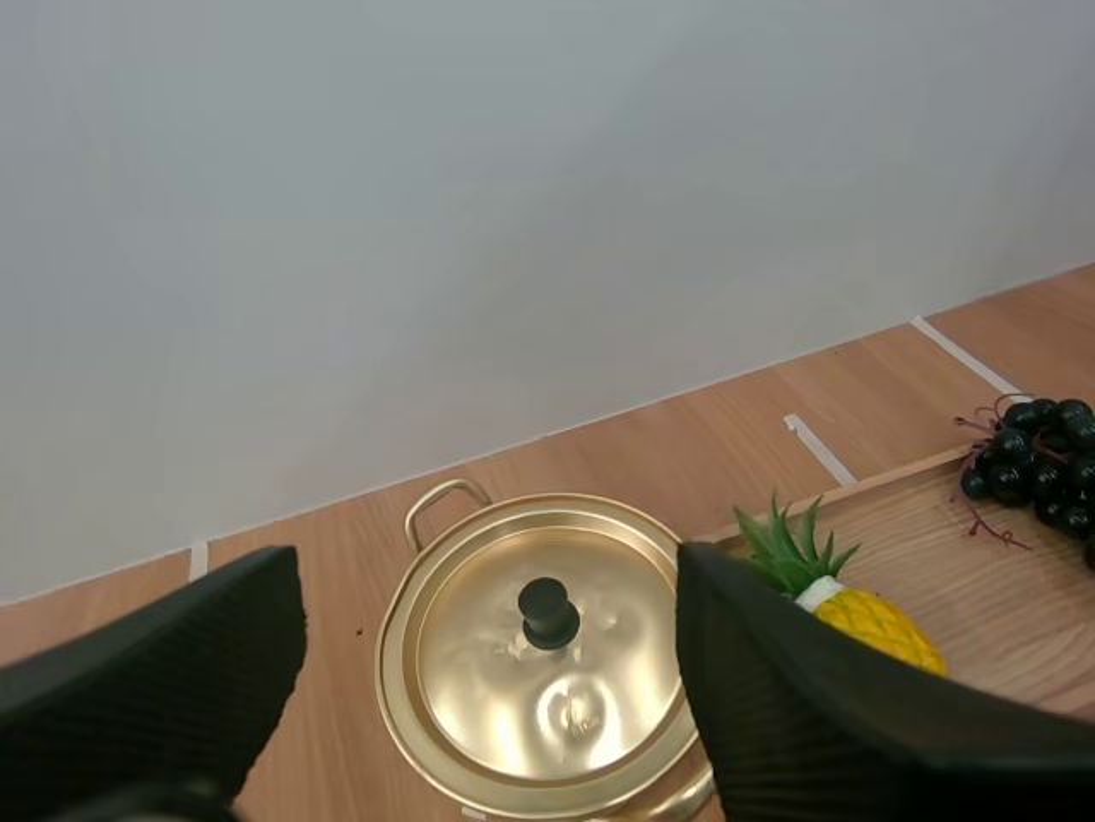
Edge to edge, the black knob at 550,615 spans 2.2 centimeters.
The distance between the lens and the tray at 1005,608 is 37.1 centimeters.
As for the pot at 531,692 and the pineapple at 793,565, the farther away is the pineapple.
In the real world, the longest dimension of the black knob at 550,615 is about 3.1 centimeters.
